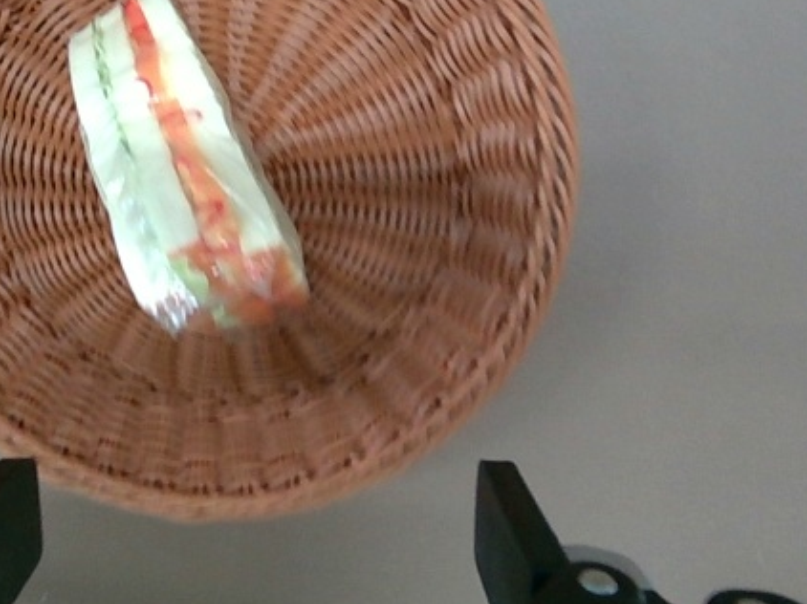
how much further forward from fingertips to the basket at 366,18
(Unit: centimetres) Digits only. 17.6
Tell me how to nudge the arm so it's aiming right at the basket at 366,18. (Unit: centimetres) right by 3.3 and up by 11.7
